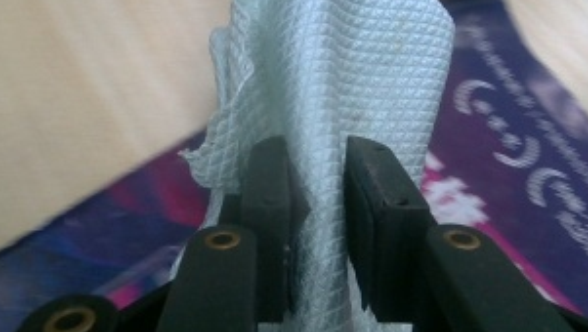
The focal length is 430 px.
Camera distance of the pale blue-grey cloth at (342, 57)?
Approx. 10.5cm
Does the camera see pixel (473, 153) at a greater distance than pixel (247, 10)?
Yes
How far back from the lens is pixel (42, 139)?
Approx. 12.1cm
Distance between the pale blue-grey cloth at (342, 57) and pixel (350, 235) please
Approx. 4.6cm
